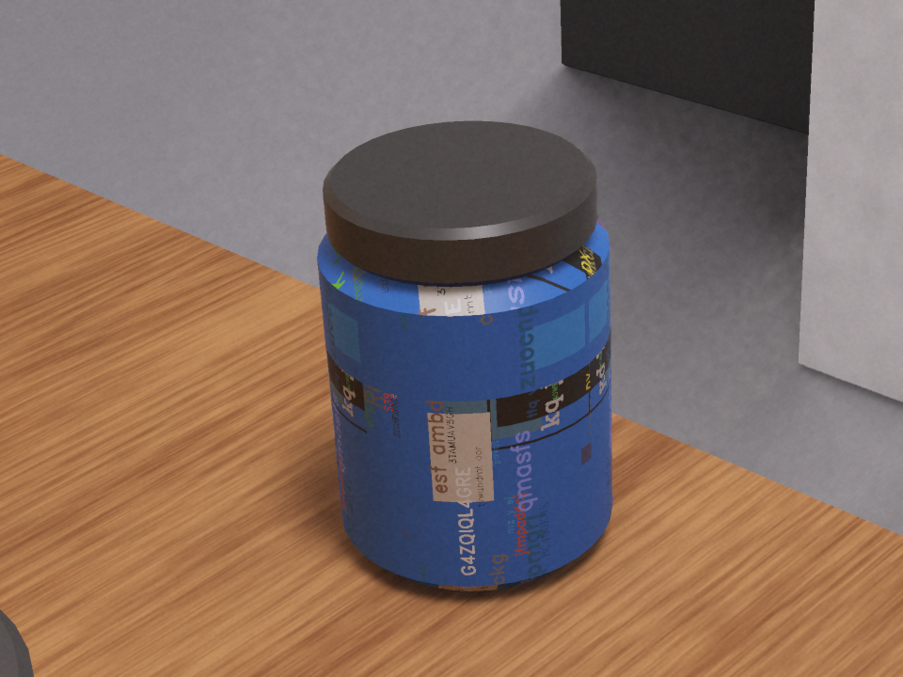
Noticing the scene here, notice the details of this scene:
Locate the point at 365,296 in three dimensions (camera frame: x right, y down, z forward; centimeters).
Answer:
(-2.0, -1.0, 43.9)

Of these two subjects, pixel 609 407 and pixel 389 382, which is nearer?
pixel 389 382

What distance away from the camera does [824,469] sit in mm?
1821

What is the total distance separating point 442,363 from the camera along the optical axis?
0.44m

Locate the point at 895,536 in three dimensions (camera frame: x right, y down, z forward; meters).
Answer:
(0.115, 0.051, 0.488)

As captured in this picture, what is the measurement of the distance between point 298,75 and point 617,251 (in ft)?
2.49

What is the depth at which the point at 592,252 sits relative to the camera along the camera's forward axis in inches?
17.70

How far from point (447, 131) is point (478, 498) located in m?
0.09

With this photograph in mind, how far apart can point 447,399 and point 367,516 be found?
4.8 centimetres

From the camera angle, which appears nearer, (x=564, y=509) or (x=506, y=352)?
(x=506, y=352)

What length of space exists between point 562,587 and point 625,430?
76mm

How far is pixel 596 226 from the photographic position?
46.1 cm

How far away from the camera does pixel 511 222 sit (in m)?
0.43

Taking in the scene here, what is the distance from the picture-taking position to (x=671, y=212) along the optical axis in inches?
91.94

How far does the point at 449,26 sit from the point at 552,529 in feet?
8.36

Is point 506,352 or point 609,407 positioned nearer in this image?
point 506,352

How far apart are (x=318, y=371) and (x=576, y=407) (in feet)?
0.46

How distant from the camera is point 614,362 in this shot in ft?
6.63

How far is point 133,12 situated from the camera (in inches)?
121.71

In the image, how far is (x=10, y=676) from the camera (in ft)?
0.91

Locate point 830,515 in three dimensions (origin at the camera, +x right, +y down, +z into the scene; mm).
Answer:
(100, 47, 498)
